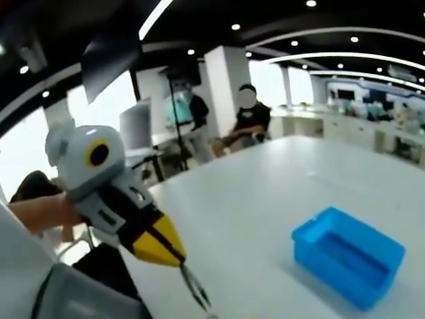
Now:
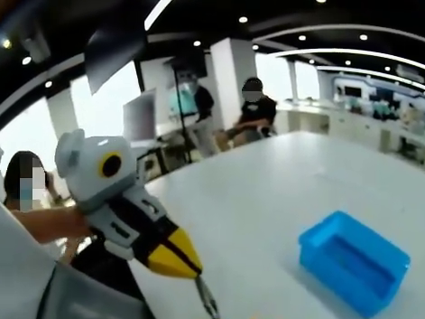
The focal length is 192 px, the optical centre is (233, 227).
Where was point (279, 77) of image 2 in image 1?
[273, 83]
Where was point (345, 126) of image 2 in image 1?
[339, 130]
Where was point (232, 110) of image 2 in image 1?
[227, 118]
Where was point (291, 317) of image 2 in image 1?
[287, 312]
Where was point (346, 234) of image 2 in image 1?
[340, 230]
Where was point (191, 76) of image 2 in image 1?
[186, 85]
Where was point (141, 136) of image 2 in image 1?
[137, 145]
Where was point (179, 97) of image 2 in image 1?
[174, 106]
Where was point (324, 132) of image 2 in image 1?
[319, 136]
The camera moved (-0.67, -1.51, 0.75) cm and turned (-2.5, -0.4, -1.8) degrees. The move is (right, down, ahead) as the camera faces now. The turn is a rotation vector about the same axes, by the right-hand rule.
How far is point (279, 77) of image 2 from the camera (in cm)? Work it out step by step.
Same point in image 1: (273, 83)
Lens distortion: too large to triangulate
Depth by eye ≈ 360.4 cm
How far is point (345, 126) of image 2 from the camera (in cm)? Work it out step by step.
Same point in image 1: (339, 130)
Lens distortion: too large to triangulate
Depth by eye ≈ 190.5 cm
